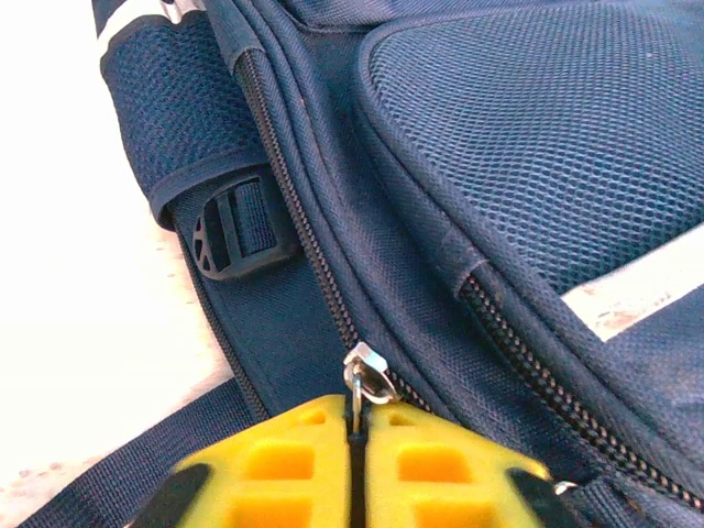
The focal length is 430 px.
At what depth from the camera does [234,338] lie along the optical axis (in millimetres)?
149

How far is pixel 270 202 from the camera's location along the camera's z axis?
0.141m

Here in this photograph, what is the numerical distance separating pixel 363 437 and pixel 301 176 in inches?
2.49

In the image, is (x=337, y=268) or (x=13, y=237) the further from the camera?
(x=13, y=237)

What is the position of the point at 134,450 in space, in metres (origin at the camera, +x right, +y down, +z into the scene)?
(-0.076, 0.065, 0.148)

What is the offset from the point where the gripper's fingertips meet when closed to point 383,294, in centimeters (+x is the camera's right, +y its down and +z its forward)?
(0.6, -2.7, 0.6)

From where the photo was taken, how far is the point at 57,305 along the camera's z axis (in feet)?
0.549

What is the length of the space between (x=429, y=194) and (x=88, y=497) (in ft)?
0.478

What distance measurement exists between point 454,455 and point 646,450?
38 millimetres

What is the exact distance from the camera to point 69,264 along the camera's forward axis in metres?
0.173

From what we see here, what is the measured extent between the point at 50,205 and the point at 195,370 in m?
0.093

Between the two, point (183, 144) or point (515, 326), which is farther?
point (183, 144)

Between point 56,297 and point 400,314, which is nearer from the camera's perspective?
point 400,314

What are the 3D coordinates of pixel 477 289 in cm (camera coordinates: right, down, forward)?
(2.7, 0.6, 9.2)

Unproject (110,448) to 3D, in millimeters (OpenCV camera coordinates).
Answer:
(-90, 69, 157)

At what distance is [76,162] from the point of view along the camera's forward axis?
18.6cm

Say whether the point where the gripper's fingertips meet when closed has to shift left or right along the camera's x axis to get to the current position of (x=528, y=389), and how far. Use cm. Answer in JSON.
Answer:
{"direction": "right", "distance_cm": 3.6}

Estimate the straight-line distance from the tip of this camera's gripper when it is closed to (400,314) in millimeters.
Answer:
25

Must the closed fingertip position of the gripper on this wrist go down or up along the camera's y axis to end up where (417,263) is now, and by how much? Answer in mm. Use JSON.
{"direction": "up", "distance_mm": 34}

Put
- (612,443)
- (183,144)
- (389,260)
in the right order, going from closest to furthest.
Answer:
(612,443), (389,260), (183,144)

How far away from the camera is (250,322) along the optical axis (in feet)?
0.487

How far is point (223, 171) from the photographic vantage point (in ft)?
0.464

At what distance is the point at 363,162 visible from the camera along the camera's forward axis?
0.383 feet

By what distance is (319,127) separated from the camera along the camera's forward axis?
11.5 cm

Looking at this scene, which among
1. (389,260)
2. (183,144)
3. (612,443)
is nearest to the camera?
(612,443)

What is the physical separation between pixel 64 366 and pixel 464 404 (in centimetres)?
15.2

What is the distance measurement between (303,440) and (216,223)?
9.2 cm
